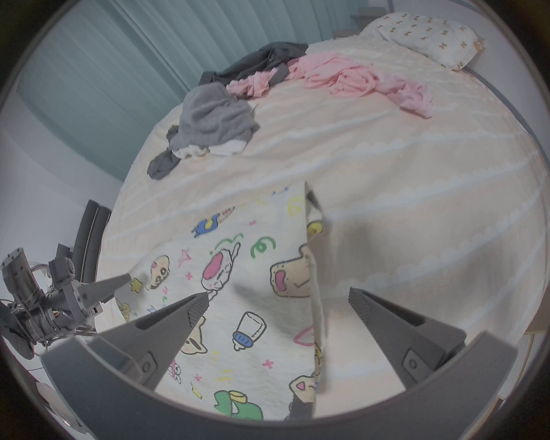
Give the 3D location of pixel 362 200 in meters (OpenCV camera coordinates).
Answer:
(0.095, -0.021, 0.145)

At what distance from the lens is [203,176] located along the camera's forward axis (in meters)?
0.266

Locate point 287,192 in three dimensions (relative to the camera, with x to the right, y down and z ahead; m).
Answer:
(0.012, -0.026, 0.138)

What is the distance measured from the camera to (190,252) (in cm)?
14.4

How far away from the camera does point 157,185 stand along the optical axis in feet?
1.137

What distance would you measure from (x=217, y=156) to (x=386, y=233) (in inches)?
11.88

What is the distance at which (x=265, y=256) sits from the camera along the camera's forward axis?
10.8cm

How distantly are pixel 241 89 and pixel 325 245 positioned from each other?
1.400 ft

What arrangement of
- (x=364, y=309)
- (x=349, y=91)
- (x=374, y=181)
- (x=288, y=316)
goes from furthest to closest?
1. (x=349, y=91)
2. (x=374, y=181)
3. (x=288, y=316)
4. (x=364, y=309)

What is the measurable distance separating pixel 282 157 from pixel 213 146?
0.156 meters

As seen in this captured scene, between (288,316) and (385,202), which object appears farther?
(385,202)

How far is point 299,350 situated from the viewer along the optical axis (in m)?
0.082

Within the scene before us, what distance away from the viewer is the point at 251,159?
0.747 ft

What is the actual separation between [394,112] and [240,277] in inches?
12.84

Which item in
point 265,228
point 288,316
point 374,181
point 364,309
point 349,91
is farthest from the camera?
point 349,91

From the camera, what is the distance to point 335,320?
4.48 inches

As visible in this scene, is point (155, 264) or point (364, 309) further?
point (155, 264)

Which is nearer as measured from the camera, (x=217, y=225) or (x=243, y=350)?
(x=243, y=350)

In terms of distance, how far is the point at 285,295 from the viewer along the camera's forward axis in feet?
0.311

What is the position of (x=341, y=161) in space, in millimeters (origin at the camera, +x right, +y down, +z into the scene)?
(84, -73, 169)

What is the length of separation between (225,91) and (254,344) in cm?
46.1

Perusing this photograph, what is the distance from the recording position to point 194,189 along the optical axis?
0.858 feet
